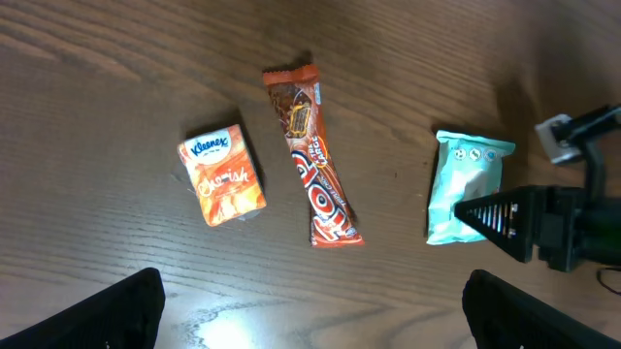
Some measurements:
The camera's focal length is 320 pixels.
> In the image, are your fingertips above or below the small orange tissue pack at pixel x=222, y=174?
The fingertips appear below the small orange tissue pack at pixel x=222, y=174 in the image.
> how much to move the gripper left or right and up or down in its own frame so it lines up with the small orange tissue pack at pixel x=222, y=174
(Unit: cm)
Shift 7.3 centimetres left and 4.1 centimetres down.
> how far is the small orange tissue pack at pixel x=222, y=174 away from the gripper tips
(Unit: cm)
I'd put it at 18.1 centimetres.
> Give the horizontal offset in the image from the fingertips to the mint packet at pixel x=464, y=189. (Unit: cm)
Probably 16.2 centimetres right.
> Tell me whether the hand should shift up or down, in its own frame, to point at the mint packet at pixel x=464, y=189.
It's down.
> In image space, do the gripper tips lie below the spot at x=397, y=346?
No.
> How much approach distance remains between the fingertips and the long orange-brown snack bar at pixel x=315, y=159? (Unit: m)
0.194 metres ahead.
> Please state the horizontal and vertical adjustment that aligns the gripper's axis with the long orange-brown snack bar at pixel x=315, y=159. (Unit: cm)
Move 0.3 centimetres right and 4.2 centimetres down.
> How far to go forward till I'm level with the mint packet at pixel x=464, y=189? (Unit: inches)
Roughly 8.9 inches ahead of the tips.
